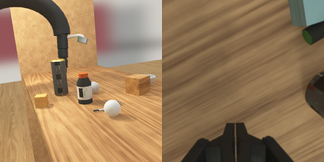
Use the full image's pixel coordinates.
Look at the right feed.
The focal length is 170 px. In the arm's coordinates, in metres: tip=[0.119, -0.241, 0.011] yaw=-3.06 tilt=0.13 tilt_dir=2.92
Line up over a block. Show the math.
Block: pixel (311, 7)
Going straight down, the gripper lands at: (228, 102)
Error right in the picture ~ 0.073 m
Error up in the picture ~ 0.099 m
Picture right, in the arm's axes = (cos(yaw), sin(yaw)) = (cos(-3.06), sin(-3.06)) = (-0.997, -0.082)
Picture up, in the arm's axes = (-sin(yaw), cos(yaw)) = (0.082, -0.997)
Move = error right * picture right + error up * picture up = 0.073 * (-0.997, -0.082) + 0.099 * (0.082, -0.997) = (-0.065, -0.105) m
New position = tip + move = (0.119, -0.241) + (-0.065, -0.105) = (0.054, -0.346) m
Distance to move = sqrt((-0.065)**2 + (-0.105)**2) = 0.123 m
Lined up to begin with (within 0.02 m)? 0.123 >= 0.02, so no
